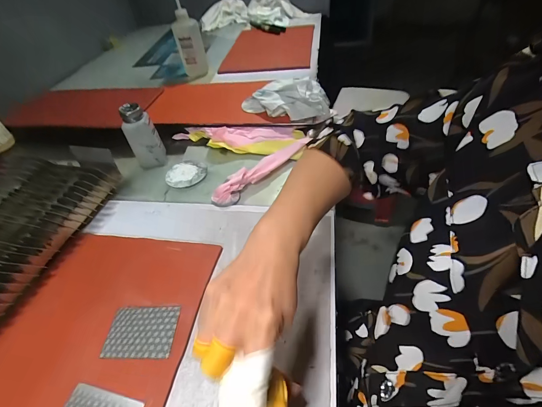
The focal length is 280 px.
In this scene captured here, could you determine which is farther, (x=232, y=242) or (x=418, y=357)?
(x=232, y=242)

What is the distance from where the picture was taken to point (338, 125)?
0.330 m

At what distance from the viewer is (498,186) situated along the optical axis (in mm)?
186

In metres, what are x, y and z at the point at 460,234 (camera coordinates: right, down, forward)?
(0.131, 0.021, 0.195)

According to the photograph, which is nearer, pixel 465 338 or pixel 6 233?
pixel 465 338

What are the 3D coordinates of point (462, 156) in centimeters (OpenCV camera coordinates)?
(13.7, -3.4, 20.1)

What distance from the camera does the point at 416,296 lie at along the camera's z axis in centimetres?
19.8

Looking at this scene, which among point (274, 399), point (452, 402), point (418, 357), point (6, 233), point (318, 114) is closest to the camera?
point (452, 402)

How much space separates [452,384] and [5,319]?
0.518 m

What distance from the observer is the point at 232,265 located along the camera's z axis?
249 mm

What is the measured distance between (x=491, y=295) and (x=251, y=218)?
354mm

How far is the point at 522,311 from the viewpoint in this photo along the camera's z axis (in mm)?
132

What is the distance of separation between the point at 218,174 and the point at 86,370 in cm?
38.1

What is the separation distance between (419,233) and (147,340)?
1.080ft

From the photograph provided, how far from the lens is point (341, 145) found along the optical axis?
0.316m

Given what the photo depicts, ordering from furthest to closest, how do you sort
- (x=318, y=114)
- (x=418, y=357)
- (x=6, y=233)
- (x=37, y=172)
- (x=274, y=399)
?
1. (x=318, y=114)
2. (x=37, y=172)
3. (x=6, y=233)
4. (x=274, y=399)
5. (x=418, y=357)

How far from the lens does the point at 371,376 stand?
21.2 cm

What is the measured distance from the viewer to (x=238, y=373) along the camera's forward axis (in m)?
0.198

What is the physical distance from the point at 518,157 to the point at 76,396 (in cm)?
46.2

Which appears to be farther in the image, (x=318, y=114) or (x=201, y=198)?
(x=318, y=114)

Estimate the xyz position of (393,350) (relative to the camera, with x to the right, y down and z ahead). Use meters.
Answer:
(0.087, 0.105, 0.201)

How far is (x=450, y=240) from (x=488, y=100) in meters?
0.097

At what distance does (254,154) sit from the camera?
613 mm
